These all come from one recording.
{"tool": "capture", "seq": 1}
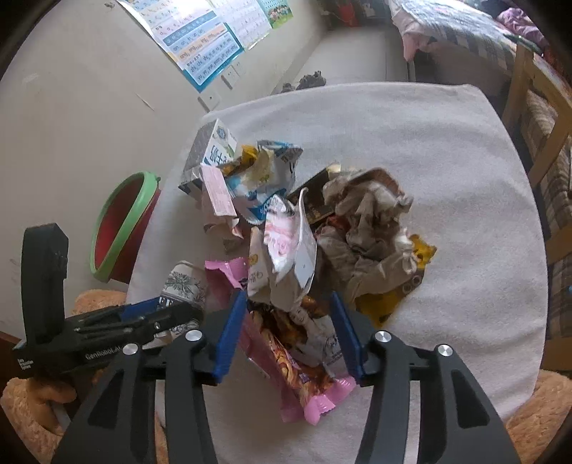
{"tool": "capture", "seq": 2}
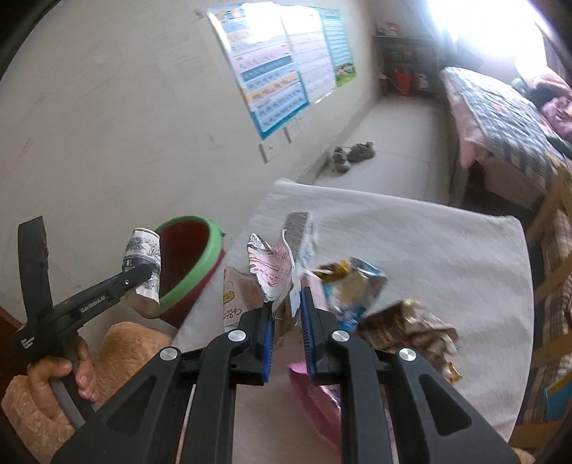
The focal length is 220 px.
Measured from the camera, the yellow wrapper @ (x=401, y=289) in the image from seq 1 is 13 cm away.
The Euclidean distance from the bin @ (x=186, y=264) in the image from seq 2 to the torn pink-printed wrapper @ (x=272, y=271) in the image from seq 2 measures 46 cm.
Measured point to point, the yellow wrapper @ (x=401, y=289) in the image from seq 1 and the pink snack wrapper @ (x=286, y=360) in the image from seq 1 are 9 cm apart.
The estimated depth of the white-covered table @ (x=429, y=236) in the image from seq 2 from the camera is 28 cm.
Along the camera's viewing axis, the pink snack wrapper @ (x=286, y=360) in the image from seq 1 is 12 cm out.
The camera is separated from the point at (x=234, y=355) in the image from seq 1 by 18 cm.
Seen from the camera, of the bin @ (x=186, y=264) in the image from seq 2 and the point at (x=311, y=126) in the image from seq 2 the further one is the point at (x=311, y=126) in the image from seq 2.
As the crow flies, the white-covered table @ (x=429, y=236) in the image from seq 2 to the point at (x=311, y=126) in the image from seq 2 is 91 cm.
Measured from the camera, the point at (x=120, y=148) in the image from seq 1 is 46 cm away.
